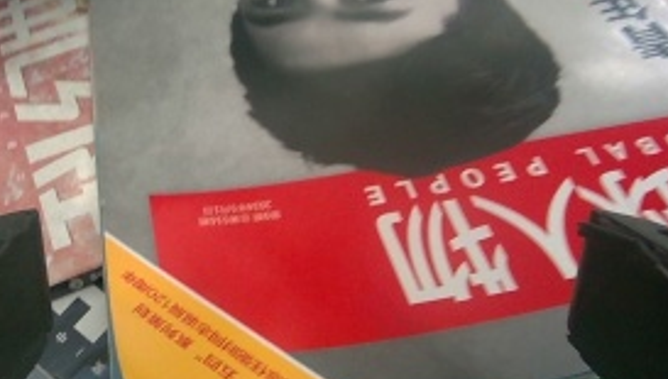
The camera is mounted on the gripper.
The distance between the lens and the point at 529,350 is 0.127 m.
The yellow flash @ 211,358 sits 0.109 m from the camera.
The depth at the red-lettered magazine @ 23,86 is 0.163 m.
The point at 233,121 is at a depth of 0.158 m.
From the lens, the point at 358,72 is about 0.176 m away.
In this photo, of the point at 338,108 and the point at 385,350, the more distant one is the point at 338,108.
The distance from the red-lettered magazine @ 23,86 to the point at 500,8 is 0.170 m.
The 3D distance between the point at 358,72 and the yellow flash @ 211,358 comes to 0.105 m.
